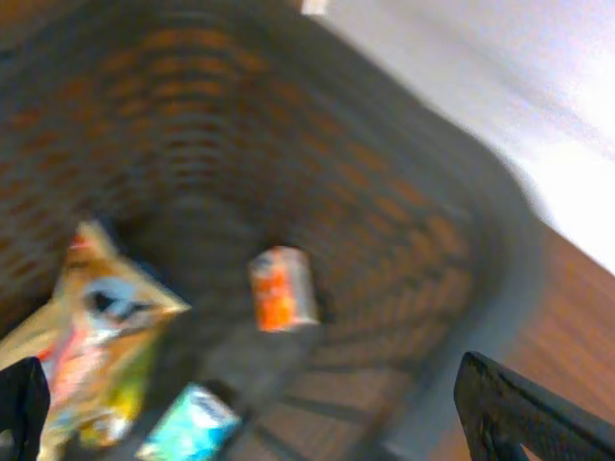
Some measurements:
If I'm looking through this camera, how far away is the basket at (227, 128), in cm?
Roughly 38.8 cm.
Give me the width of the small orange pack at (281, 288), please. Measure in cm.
Roughly 6.6 cm.
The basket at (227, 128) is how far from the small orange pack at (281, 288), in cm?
Roughly 16.6 cm.
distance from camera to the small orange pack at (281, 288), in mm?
Roughly 422 mm.
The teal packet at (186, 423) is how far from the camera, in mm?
Roughly 379 mm.
